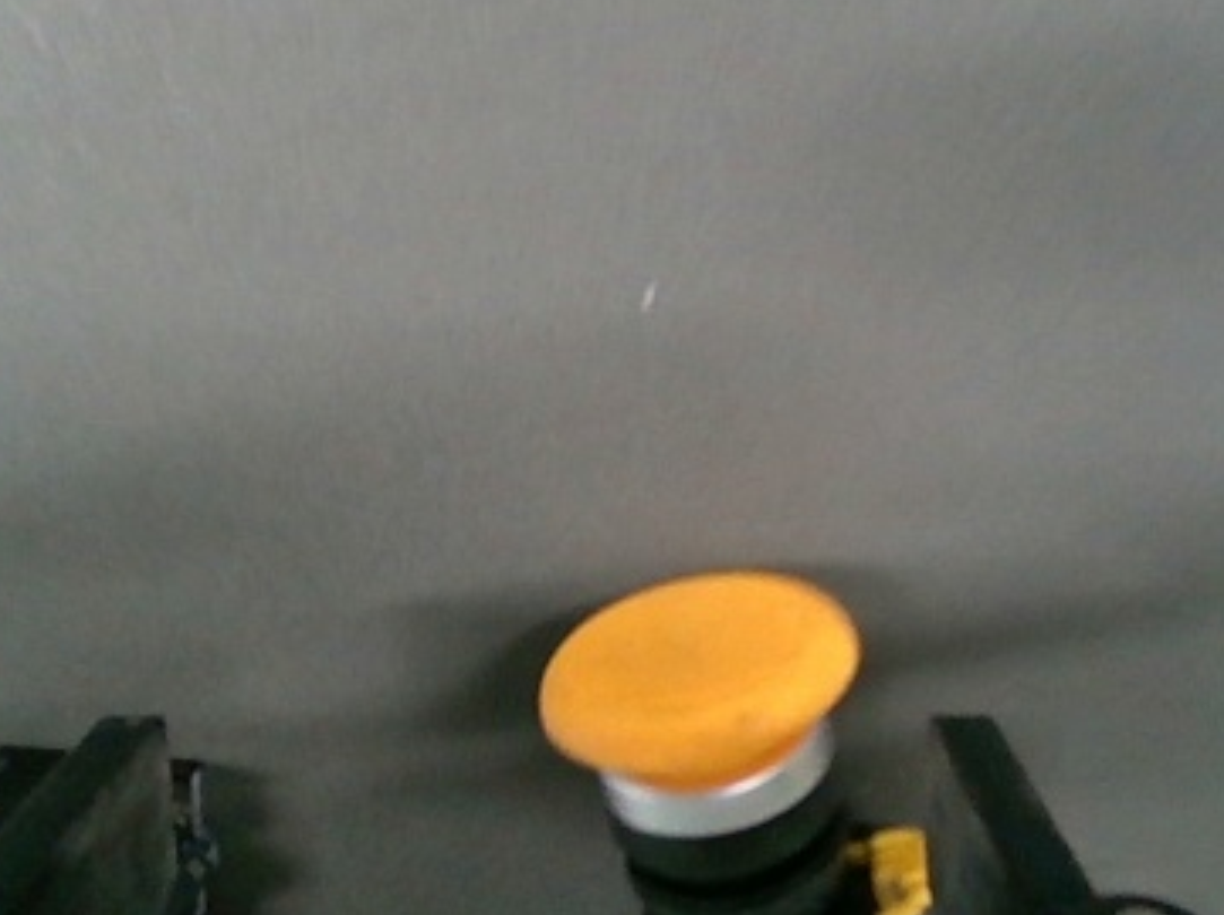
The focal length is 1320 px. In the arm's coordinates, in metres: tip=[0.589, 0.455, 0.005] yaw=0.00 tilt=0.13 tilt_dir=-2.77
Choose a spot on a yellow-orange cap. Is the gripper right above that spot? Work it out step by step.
Yellow-orange cap: pixel (693, 679)
Spot straight below the gripper: (554, 690)
Offset right in the picture ~ 0.021 m
Offset up in the picture ~ 0.012 m
Picture right, in the arm's axes = (cos(yaw), sin(yaw)) = (cos(0.00), sin(0.00)) = (1.000, 0.000)
Picture up, in the arm's axes = (-sin(yaw), cos(yaw)) = (0.000, 1.000)
Move = offset right * picture right + offset up * picture up = 0.021 * (1.000, 0.000) + 0.012 * (0.000, 1.000) = (0.021, 0.012) m
New position = tip + move = (0.589, 0.455) + (0.021, 0.012) = (0.610, 0.467) m
Length of the move = sqrt(0.021**2 + 0.012**2) = 0.024 m
Lined up (within 0.02 m)? 0.024 >= 0.02, so no
